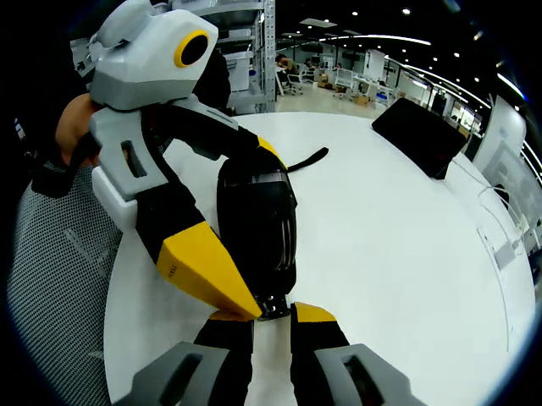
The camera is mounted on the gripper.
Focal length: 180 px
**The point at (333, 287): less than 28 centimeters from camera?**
yes

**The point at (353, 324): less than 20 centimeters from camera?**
yes

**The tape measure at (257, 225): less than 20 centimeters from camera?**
yes

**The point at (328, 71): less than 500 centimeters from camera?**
yes

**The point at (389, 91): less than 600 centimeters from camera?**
yes

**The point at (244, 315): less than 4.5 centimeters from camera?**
no

